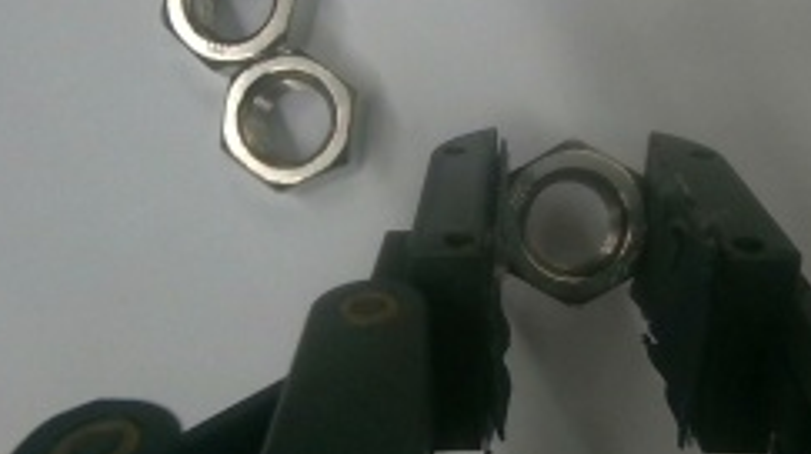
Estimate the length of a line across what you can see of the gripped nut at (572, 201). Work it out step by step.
True size ≈ 2.0 cm
Opposite edges: (572, 141), (572, 302)
Size in the image = 302 − 141 = 161 px
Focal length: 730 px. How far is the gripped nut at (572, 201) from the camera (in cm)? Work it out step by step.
Depth = focal length × true size / size in the image = 730 × 2.0 / 161 = 9.1 cm
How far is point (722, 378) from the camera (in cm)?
7.7
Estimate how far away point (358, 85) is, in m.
0.126
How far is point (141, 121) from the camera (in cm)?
12.5
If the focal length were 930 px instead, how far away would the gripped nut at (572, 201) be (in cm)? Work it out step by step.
Depth = focal length × true size / size in the image = 930 × 2.0 / 161 = 11.6 cm
